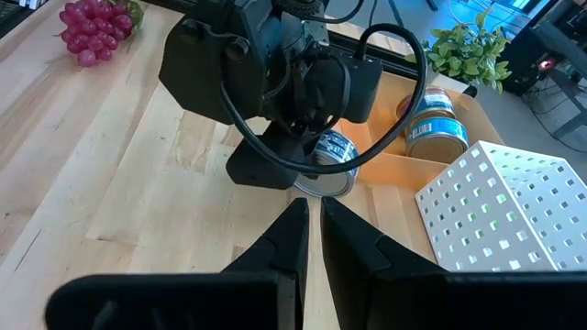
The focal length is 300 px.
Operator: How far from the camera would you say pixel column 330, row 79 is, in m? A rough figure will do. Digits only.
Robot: 0.23
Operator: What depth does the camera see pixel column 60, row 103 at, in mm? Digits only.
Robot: 335
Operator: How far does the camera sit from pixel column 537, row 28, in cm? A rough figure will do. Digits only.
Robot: 286
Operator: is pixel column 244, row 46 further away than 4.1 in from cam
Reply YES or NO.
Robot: YES.
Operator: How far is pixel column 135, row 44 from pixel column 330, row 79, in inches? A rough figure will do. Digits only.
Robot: 14
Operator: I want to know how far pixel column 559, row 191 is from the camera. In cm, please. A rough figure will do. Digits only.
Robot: 37
